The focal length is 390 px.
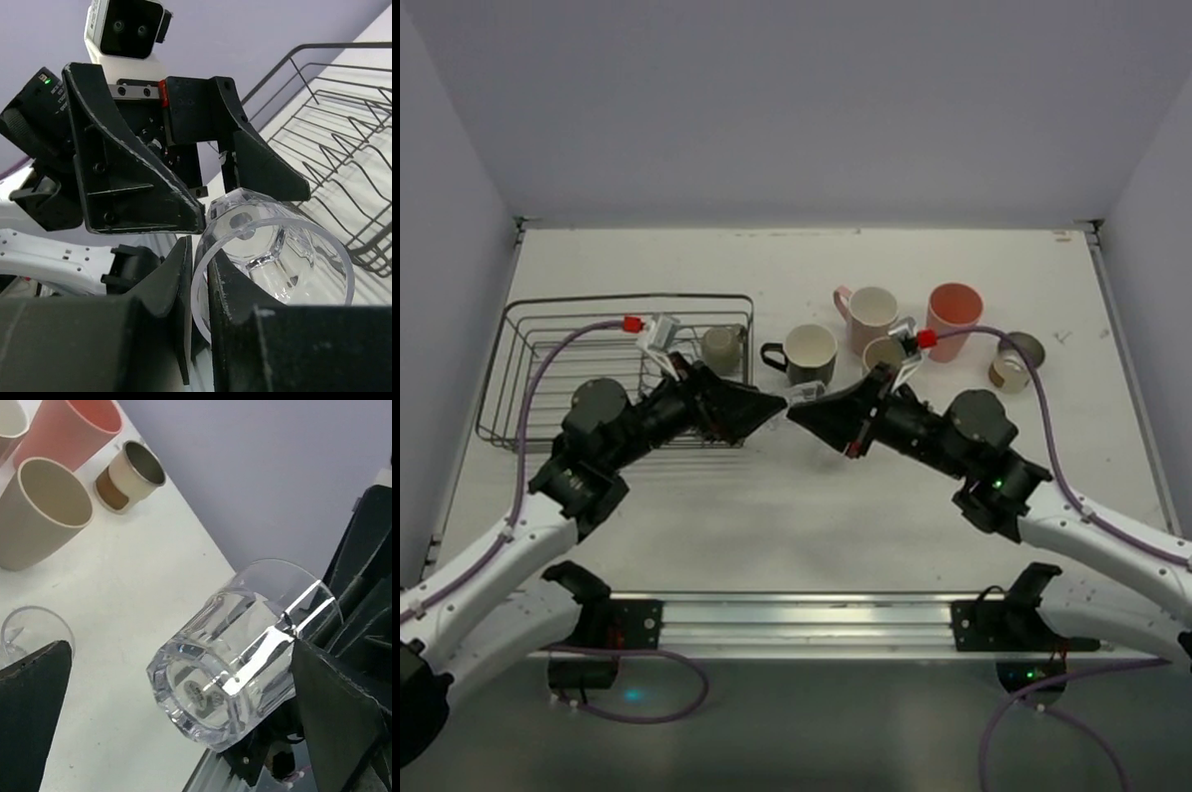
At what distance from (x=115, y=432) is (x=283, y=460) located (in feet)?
1.263

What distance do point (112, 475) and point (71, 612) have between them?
221 millimetres

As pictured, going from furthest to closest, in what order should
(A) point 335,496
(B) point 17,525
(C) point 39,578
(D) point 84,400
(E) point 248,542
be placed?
(E) point 248,542 > (A) point 335,496 > (D) point 84,400 > (C) point 39,578 > (B) point 17,525

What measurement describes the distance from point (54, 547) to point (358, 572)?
293mm

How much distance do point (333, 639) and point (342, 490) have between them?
0.615 m

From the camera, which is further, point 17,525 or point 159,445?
point 159,445

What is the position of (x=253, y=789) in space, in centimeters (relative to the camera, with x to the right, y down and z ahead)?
(7.8, 26.3, 51.9)

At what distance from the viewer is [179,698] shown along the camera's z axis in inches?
5.86

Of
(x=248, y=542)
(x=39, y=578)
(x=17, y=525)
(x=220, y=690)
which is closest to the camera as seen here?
(x=220, y=690)

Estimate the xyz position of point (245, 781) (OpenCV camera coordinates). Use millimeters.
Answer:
(66, 248, 512)

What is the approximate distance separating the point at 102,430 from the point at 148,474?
16.0 centimetres

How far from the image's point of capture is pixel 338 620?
173 mm

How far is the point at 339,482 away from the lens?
0.699m

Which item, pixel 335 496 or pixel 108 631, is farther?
pixel 335 496

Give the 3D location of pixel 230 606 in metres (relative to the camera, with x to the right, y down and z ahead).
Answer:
(0.014, 0.004, 0.159)

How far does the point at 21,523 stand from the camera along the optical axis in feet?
1.140

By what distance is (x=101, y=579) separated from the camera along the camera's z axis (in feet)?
1.640

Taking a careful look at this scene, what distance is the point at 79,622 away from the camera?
1.449 feet

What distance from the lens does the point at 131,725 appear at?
0.429m

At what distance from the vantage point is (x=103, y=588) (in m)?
0.495

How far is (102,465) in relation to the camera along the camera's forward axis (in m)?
0.621

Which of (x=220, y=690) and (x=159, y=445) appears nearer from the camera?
(x=220, y=690)

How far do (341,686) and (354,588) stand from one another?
107mm
